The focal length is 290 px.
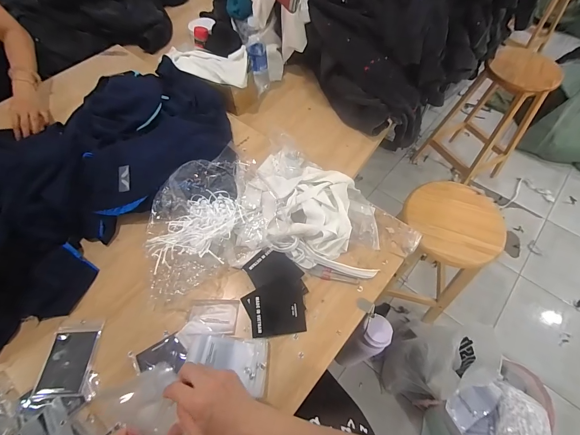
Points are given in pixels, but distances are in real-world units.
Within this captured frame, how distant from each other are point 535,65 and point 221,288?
147.7 centimetres

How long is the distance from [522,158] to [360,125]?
1371 millimetres

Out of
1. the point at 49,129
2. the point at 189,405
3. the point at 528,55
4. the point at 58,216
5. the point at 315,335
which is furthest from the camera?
the point at 528,55

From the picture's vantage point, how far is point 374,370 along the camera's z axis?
45.59 inches

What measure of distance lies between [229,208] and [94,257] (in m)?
0.306

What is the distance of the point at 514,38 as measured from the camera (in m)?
2.077

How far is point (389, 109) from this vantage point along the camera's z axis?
82.4cm

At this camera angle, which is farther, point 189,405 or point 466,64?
point 466,64

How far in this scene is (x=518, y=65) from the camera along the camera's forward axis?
1181mm

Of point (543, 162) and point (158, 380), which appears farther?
point (543, 162)

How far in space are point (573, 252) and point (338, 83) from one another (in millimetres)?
1433

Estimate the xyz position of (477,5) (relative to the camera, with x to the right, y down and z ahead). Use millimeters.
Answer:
(479, -542, 744)

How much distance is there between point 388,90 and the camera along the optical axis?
84.5 centimetres

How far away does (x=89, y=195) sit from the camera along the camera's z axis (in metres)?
0.624

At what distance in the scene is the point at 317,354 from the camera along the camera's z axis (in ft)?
1.681

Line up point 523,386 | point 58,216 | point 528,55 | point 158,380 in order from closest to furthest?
point 158,380
point 58,216
point 523,386
point 528,55

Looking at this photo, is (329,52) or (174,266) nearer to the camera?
(174,266)

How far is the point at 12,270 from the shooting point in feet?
1.730

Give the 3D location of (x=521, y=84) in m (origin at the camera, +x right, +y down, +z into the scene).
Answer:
(0.875, -0.501, 1.099)

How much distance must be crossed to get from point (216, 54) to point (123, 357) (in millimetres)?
821

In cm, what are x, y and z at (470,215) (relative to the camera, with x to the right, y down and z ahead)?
(53.0, -0.7, 85.5)

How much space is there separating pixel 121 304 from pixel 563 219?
1.956 metres

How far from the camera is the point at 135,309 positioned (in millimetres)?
555
